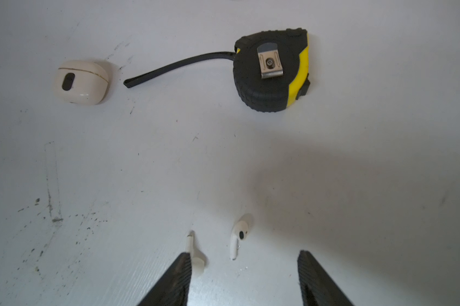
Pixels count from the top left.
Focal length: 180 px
Question: Where does the black-and-yellow tape measure sit, left or right, with respect to the gripper?
Answer: right

Question: How far does the shut cream case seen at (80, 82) sit from the gripper fingertips?
Answer: roughly 23.3 centimetres

Question: Quick check: fingertips to the black-and-yellow tape measure, along the approach axis, how far?
Answer: roughly 11.2 centimetres

Question: Per the end effector's camera, does it need to go up or down to point at the black-and-yellow tape measure?
Answer: up

